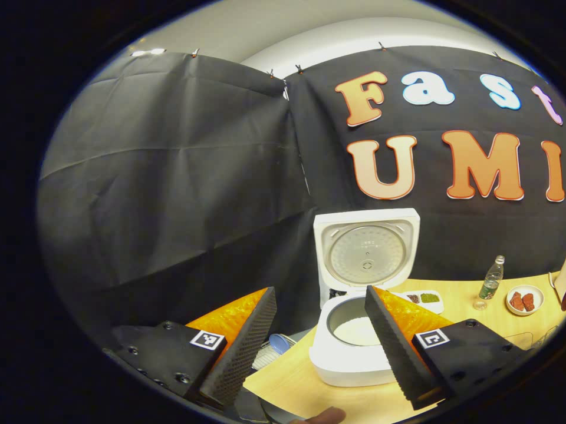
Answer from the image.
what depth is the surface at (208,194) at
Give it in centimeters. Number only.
62.6

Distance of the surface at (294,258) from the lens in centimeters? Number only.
100.3

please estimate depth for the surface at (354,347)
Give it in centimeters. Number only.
24.6

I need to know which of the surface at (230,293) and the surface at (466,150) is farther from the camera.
surface at (230,293)

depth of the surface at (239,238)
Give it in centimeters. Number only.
72.1

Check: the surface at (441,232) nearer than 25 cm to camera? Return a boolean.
false

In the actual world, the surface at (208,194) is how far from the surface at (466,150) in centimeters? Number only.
94.0

